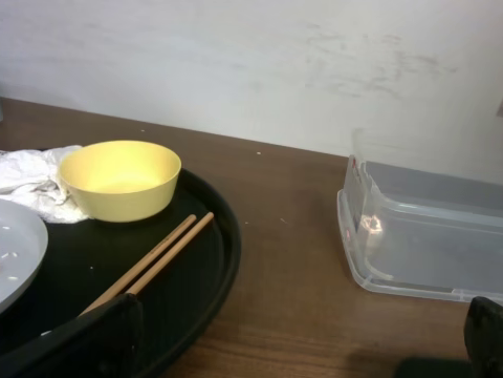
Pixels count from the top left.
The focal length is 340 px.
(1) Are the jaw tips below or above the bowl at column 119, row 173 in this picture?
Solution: In the picture, the jaw tips are below the bowl at column 119, row 173.
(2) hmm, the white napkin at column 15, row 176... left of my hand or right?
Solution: From what I can see, left.
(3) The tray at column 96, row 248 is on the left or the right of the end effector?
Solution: From what I can see, left.
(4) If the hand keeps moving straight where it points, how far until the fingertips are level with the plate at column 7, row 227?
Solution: Still 199 mm.
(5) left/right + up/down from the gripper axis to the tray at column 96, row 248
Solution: In the end effector's frame, pointing the fingers straight at the tray at column 96, row 248 calls for a shift of 197 mm to the left and 116 mm down.
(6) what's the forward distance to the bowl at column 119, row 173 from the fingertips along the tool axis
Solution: Roughly 307 mm ahead of the tips.
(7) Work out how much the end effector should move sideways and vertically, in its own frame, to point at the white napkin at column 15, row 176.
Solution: You'd move 291 mm to the left and 60 mm down.
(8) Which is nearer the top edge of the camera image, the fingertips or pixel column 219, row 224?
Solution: Pixel column 219, row 224 is closer to the top edge than the fingertips.
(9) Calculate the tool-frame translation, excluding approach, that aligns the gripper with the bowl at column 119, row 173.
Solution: The alignment correction needed for the bowl at column 119, row 173 in the gripper's frame is 222 mm to the left and 84 mm down.
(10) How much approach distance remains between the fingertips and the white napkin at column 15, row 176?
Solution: Something like 239 mm.
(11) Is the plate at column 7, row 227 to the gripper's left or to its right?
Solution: Going by the photo, left.
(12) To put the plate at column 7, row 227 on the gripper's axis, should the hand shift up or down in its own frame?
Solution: In the tool frame, the vertical direction toward the plate at column 7, row 227 is down.
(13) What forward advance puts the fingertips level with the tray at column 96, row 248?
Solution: Around 197 mm to go.
